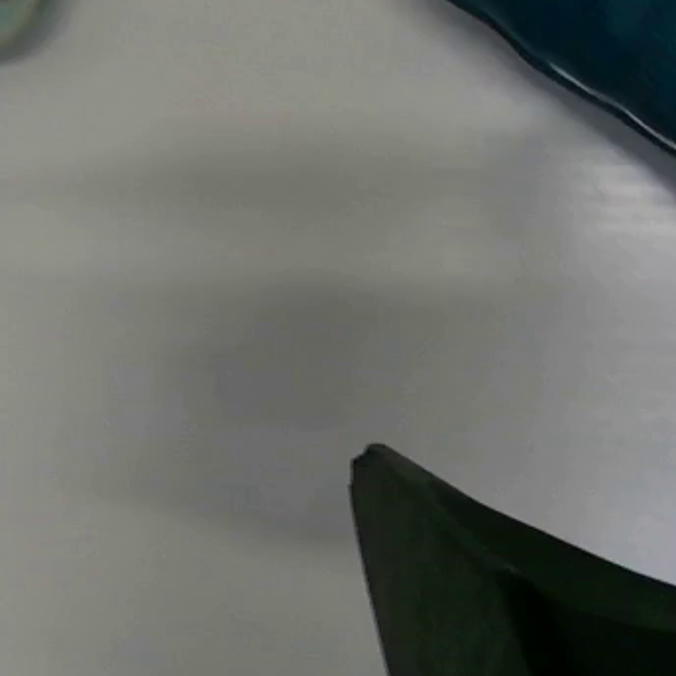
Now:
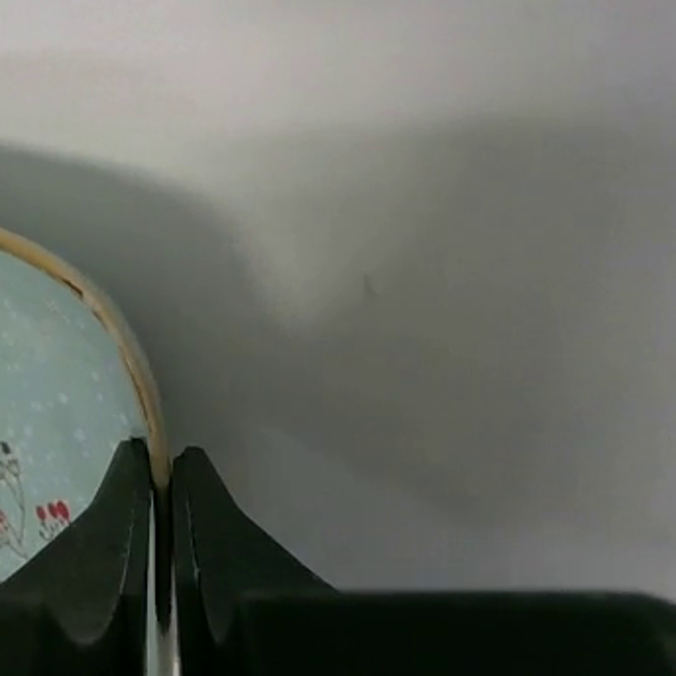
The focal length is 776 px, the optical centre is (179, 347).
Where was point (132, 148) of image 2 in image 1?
out of view
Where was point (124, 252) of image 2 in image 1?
out of view
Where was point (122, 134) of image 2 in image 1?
out of view
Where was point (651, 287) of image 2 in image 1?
out of view
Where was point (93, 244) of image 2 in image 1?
out of view
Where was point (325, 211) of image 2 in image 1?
out of view
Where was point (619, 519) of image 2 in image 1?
out of view
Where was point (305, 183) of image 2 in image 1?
out of view
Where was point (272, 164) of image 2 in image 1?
out of view
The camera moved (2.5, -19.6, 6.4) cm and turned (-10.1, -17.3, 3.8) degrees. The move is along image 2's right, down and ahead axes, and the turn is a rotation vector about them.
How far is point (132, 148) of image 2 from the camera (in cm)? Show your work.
Match in image 1: out of view, so can't triangulate
Depth by eye ≈ 15.9 cm
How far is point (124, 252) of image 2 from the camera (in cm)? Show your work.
Match in image 1: out of view, so can't triangulate
Depth by eye ≈ 17.1 cm
